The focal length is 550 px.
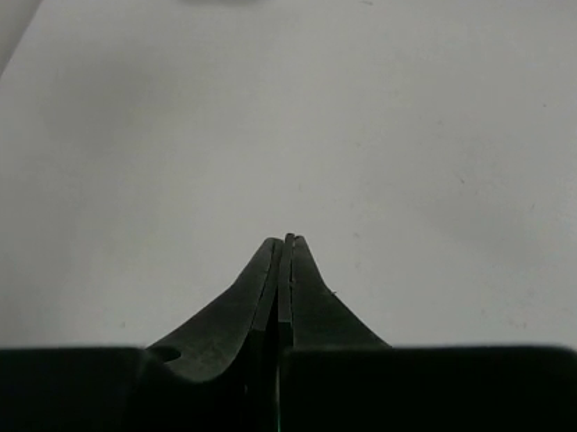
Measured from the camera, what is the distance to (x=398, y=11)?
15.28 inches

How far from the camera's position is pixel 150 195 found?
462mm

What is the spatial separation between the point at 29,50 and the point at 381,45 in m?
0.41

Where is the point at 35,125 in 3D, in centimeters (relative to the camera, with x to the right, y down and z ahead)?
(-25.8, -9.2, 56.0)

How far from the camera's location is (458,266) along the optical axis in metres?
0.33

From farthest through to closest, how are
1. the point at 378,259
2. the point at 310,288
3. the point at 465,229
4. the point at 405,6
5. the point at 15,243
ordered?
the point at 15,243 → the point at 405,6 → the point at 378,259 → the point at 465,229 → the point at 310,288

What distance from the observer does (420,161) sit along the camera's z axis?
1.166 feet

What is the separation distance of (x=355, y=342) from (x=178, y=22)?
0.47 meters

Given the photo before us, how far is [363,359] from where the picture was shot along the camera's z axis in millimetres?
34

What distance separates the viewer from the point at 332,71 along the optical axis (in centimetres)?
40.4

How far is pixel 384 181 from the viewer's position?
1.197ft

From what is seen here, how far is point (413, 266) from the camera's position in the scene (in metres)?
0.34

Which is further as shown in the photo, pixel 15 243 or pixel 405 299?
pixel 15 243

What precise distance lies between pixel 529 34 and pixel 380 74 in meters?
0.10

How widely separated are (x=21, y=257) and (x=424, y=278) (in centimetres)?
38.1

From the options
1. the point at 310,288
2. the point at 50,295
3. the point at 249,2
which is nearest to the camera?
the point at 310,288

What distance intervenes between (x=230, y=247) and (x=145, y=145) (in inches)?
5.35

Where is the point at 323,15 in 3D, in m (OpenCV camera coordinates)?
(0.027, -0.157, 0.420)

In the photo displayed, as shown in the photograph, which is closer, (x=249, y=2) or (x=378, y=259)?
(x=378, y=259)

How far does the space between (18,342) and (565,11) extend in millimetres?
505

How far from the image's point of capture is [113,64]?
525 millimetres

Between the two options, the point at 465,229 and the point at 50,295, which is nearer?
the point at 465,229

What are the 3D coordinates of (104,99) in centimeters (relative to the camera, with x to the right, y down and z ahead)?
(-17.4, -11.1, 51.8)
